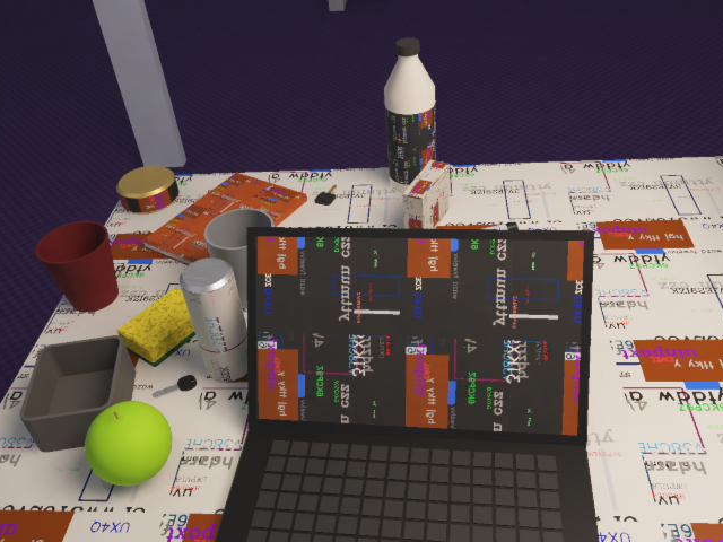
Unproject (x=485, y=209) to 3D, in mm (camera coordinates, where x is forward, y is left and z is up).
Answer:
(982, -169, 84)

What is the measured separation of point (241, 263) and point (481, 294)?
0.296m

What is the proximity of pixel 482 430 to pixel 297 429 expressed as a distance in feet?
0.583

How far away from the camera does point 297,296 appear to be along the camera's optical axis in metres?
0.687

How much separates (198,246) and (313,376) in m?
0.336

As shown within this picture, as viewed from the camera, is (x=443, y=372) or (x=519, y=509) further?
(x=443, y=372)

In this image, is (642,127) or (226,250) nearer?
(226,250)

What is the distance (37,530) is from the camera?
2.130 feet

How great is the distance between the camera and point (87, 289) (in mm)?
852

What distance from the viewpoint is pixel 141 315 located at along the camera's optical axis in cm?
82.1

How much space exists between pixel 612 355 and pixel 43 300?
1.551 m

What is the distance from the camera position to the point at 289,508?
63.1 centimetres

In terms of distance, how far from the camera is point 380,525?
613 millimetres

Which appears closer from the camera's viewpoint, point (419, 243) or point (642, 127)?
point (419, 243)

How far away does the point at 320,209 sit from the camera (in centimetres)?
101.4

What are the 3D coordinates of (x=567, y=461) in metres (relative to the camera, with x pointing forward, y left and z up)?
(0.648, -0.186, -0.172)

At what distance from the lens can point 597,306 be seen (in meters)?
0.818

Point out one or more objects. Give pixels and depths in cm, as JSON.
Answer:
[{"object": "bottle", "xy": [409, 116], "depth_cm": 94.9}, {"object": "can", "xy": [217, 317], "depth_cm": 71.0}, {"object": "tray", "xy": [75, 388], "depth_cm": 77.7}, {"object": "sponge", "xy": [158, 329], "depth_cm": 80.1}]
